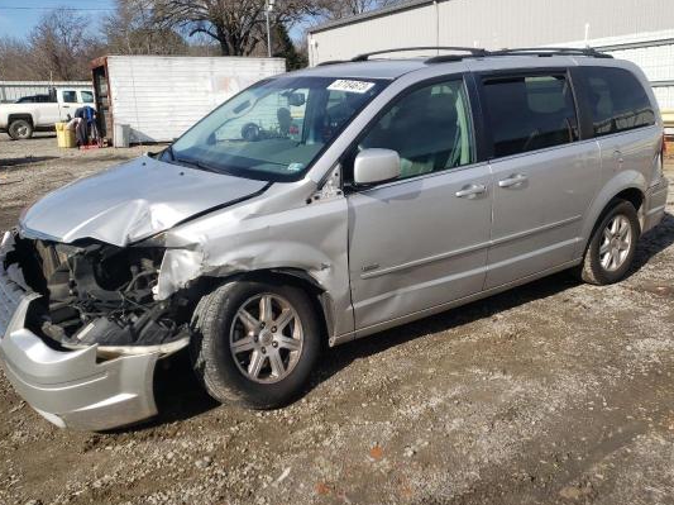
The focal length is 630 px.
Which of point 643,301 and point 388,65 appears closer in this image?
point 388,65

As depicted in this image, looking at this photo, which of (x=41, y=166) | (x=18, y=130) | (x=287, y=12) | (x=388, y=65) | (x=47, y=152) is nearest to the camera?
(x=388, y=65)

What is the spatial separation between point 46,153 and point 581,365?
18096mm

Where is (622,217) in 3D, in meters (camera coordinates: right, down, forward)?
(2.34, -0.29, 5.20)

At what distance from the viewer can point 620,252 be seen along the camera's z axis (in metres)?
5.28

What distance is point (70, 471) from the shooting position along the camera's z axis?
292 centimetres

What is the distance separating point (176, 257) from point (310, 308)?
79 cm

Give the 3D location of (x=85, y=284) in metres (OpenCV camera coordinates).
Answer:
(-1.26, 0.16, 3.17)

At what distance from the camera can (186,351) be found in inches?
126

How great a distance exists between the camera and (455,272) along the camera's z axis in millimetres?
3992

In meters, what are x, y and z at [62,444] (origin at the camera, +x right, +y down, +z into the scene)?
(-1.36, 0.95, 3.14)

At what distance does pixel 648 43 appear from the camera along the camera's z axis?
53.1ft

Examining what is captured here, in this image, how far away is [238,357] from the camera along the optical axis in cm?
322

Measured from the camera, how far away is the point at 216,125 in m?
4.43

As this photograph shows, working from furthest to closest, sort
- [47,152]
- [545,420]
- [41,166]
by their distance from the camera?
[47,152] → [41,166] → [545,420]

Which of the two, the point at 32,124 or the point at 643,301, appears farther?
the point at 32,124

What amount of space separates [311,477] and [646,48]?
55.5 ft

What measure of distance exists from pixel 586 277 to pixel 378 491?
3141mm

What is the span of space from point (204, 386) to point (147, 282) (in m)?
0.60

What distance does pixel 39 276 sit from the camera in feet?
11.8

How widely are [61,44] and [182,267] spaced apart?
227 ft

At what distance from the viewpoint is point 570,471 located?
112 inches

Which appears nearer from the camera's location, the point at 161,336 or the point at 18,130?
the point at 161,336
